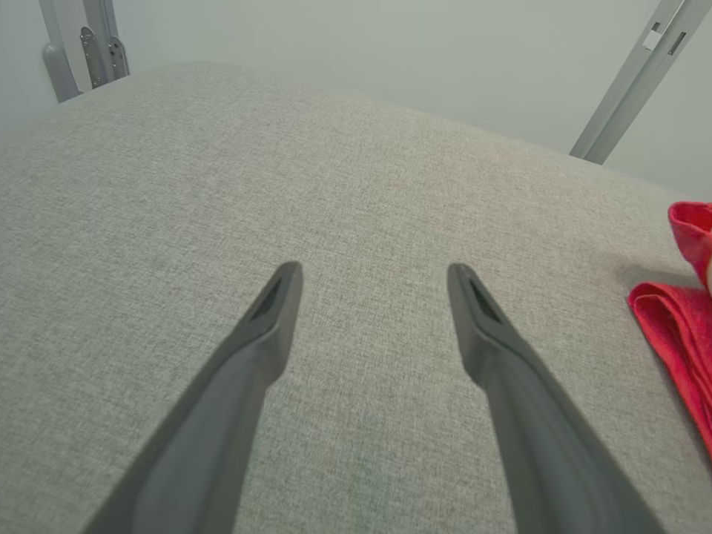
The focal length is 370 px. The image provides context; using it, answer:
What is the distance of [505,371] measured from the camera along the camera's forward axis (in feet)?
0.24

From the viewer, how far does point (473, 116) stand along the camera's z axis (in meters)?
0.68

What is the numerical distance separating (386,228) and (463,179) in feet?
0.33

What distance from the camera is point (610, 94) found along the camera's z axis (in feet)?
1.98

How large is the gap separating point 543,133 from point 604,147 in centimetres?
12.1

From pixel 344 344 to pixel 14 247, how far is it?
0.588 ft

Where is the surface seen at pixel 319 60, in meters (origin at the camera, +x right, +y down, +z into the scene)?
(-0.070, -0.399, 0.680)

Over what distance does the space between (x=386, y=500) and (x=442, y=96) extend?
690mm

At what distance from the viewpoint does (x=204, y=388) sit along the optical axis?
0.221 feet

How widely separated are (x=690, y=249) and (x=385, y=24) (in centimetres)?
60.5

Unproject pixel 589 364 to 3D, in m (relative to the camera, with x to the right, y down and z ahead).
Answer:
(0.124, 0.052, 0.189)

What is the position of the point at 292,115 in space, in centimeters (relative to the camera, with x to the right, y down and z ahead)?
(-5.7, -13.9, 32.5)

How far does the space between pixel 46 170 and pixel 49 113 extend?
10.5cm

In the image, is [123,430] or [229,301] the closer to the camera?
[123,430]

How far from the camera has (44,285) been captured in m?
0.17

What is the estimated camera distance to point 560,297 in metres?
0.22

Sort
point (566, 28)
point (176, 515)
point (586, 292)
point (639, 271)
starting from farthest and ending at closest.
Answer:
point (566, 28) > point (639, 271) > point (586, 292) > point (176, 515)

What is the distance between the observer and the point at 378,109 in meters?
0.38

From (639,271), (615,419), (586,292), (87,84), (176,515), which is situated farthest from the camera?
(87,84)

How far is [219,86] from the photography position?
356 mm

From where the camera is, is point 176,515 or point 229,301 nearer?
point 176,515

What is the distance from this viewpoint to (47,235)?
19.0 cm

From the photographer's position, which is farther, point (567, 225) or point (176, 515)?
point (567, 225)
